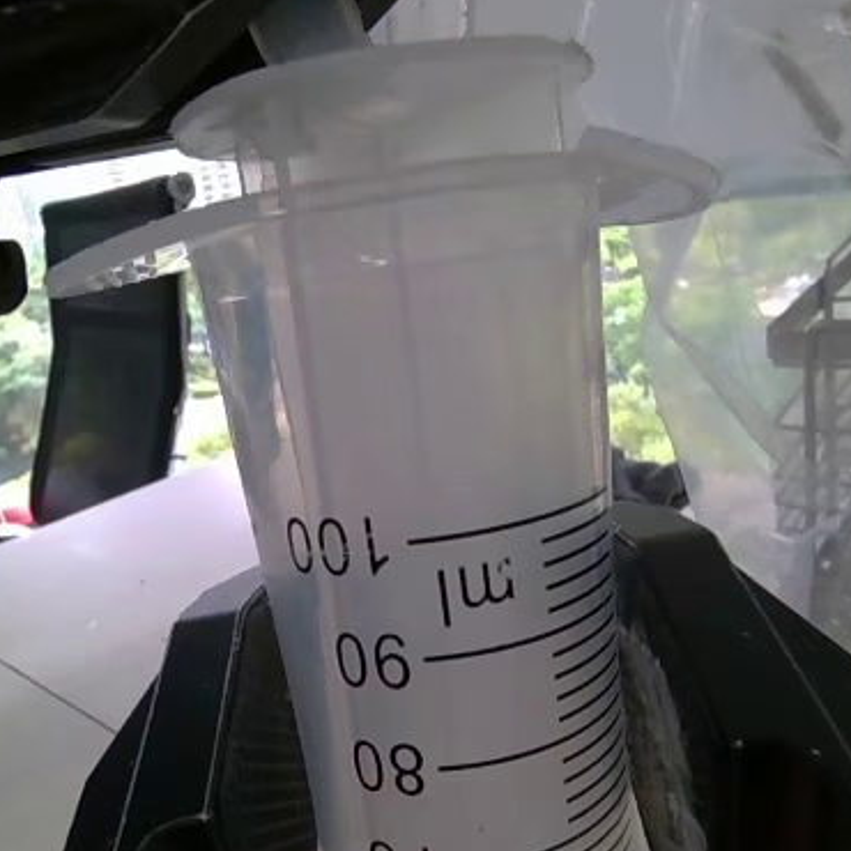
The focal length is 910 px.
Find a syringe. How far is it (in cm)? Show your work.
Position in the image: (431, 566)
Endpoints: (317, 836), (403, 42)
Span in the image = sqrt((403 - 317)**2 + (836 - 42)**2) = 799 px
Actual span ~ 7.1 cm
Distance from the camera = focal length * actual span / span in the image = 910 * 7.1 / 799 = 8.1 cm
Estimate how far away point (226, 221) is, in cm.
7.3
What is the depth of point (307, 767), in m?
0.09
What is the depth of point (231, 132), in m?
0.07
